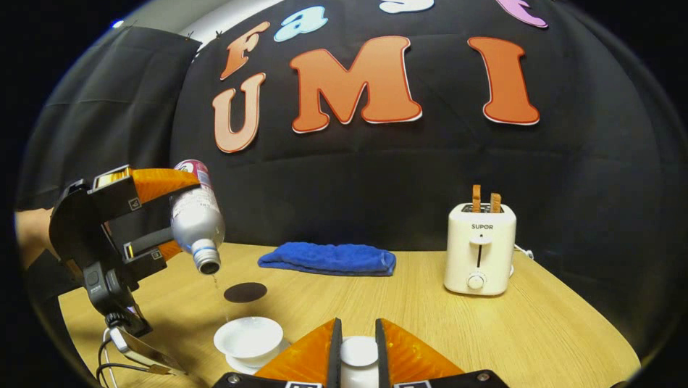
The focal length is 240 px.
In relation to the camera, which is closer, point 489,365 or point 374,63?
point 489,365

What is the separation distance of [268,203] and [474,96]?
0.714m

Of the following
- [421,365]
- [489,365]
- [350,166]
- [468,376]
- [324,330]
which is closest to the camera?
[468,376]

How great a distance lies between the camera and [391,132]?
1.852 ft

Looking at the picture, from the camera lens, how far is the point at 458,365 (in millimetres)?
171

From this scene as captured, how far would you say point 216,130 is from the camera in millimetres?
831

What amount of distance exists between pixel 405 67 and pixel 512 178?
0.416 meters

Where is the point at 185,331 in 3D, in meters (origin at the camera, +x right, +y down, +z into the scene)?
(-0.276, 0.247, 0.250)

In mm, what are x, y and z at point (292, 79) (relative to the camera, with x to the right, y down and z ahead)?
(-169, -428, 660)

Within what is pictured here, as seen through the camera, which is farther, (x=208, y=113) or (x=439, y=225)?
(x=208, y=113)

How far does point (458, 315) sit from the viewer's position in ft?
0.920

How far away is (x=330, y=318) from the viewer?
12.66 inches

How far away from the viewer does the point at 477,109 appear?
0.456 m

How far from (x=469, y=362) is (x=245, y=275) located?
529 mm

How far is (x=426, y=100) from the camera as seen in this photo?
19.91 inches

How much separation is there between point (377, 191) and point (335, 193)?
0.124 m

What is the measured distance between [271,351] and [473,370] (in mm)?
228

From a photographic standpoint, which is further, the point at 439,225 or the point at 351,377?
the point at 439,225

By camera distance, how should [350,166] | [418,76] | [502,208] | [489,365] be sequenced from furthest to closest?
[350,166] → [418,76] → [502,208] → [489,365]

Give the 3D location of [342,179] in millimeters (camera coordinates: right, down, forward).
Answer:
(-3, -46, 646)

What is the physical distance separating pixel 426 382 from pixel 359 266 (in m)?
0.451

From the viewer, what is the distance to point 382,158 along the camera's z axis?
590mm

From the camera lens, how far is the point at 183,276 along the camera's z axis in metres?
0.489
